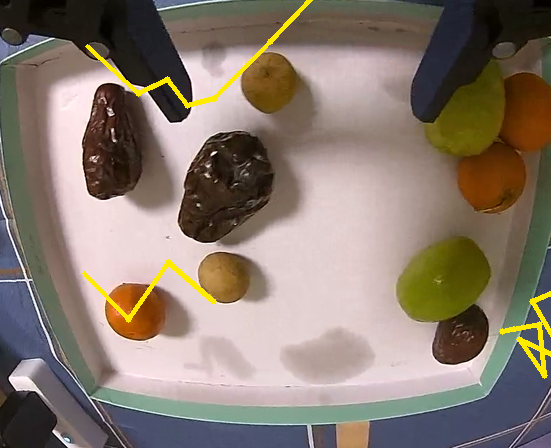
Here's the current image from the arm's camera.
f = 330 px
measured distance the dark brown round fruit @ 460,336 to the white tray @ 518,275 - 2.0 in
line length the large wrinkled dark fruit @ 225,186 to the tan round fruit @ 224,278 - 2.0 in
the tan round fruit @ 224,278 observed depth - 6.2 in
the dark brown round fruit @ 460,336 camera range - 6.1 in
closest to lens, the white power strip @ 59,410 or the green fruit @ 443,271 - the green fruit
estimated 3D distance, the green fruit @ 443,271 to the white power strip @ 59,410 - 13.0 in
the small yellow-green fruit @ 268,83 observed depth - 4.9 in
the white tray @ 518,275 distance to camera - 6.1 in
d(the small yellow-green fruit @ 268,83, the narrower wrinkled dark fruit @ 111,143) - 2.9 in
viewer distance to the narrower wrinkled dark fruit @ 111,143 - 5.2 in
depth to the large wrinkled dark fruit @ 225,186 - 5.0 in
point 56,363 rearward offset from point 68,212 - 2.3 in
